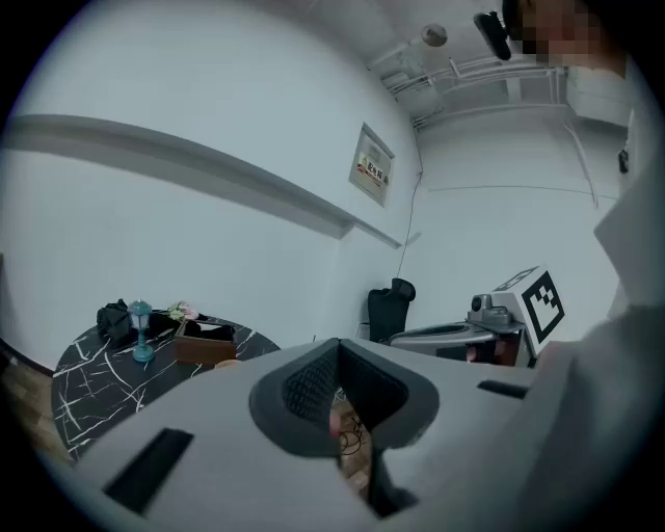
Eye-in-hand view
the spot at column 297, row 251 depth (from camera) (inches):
37
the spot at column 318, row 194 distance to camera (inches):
32
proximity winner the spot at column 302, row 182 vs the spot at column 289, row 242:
spot at column 302, row 182
